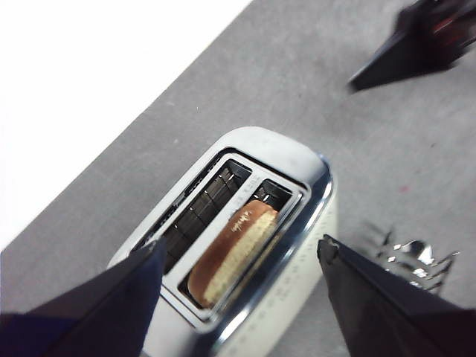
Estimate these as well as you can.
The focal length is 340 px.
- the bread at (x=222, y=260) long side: 10.9 centimeters
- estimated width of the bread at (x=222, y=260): 4.0 centimeters
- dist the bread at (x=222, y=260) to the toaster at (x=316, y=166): 13.5 centimeters
